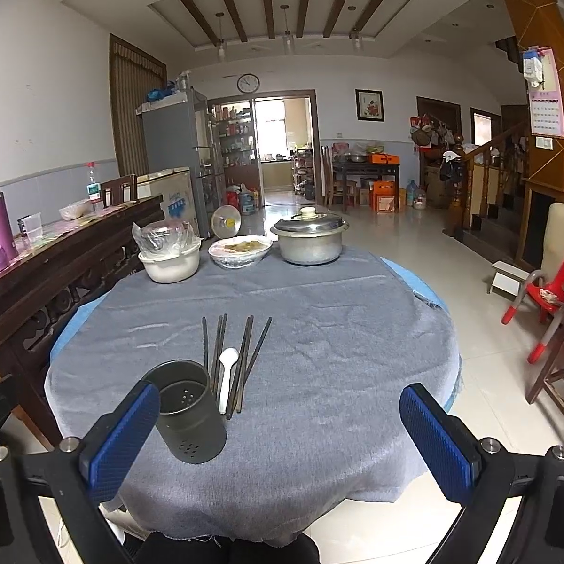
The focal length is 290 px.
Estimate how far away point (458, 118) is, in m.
3.842
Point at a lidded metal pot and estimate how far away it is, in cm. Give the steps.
Location: (310, 240)
Opposite edges: (270, 228), (342, 244)
Span in pixels = √((342 − 270)² + (244 − 228)²) = 74 px
True span ≈ 20.3 cm
Depth = focal length × true span / span in pixels = 290 × 20.3 / 74 = 79.6 cm
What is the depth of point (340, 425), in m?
0.333
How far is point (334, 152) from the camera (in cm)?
432.5
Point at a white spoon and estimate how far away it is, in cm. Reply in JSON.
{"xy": [226, 379], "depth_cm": 42.1}
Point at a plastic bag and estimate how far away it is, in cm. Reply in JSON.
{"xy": [164, 239], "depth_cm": 71.1}
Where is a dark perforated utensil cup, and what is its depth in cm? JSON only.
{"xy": [188, 411], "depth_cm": 25.5}
